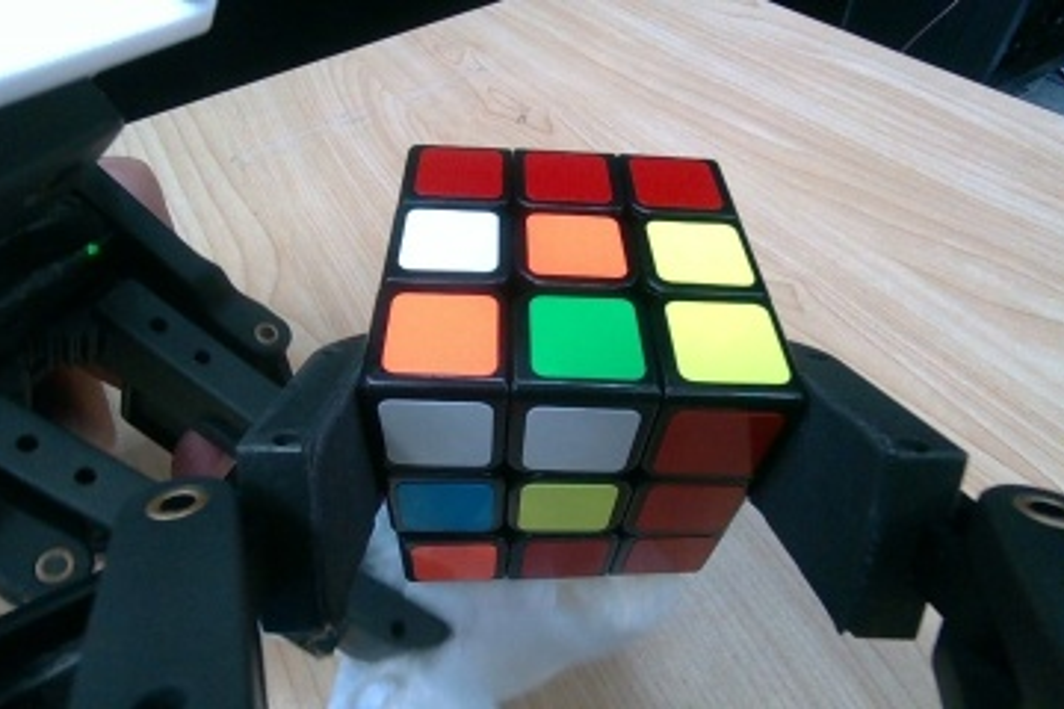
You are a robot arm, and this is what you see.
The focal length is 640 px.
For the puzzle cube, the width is 4.8 centimeters.
